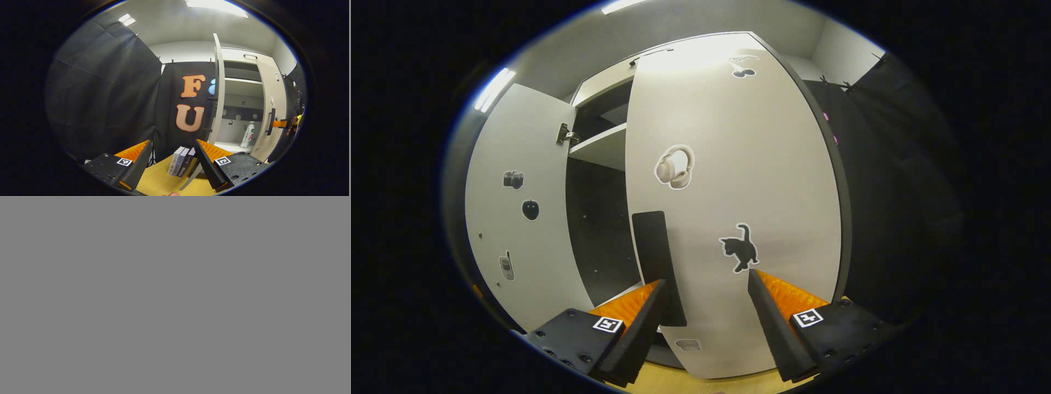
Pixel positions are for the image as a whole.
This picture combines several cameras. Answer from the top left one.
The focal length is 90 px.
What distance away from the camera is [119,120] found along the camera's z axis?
0.529 meters

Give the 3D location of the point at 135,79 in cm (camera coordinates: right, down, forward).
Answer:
(-32.7, -18.9, 66.1)

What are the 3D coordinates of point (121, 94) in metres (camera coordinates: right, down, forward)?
(-0.380, -0.036, 0.550)

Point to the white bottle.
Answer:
[247,135]

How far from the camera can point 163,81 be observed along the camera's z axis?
105.2cm

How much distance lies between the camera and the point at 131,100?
645 mm

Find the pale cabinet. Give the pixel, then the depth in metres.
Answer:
[240,89], 0.490 metres

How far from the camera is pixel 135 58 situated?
0.627m

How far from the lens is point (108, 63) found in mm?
395

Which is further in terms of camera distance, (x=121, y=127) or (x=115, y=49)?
(x=121, y=127)

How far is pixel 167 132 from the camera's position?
3.138ft

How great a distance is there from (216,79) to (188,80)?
572 mm

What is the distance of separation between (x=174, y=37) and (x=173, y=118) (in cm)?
233.4

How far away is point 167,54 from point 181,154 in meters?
2.273

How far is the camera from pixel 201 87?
2.976 feet

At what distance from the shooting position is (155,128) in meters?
0.912

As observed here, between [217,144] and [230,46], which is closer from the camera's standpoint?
[217,144]

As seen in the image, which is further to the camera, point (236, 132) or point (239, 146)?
point (236, 132)

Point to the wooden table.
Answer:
(160,179)

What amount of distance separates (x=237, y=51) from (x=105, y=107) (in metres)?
0.993
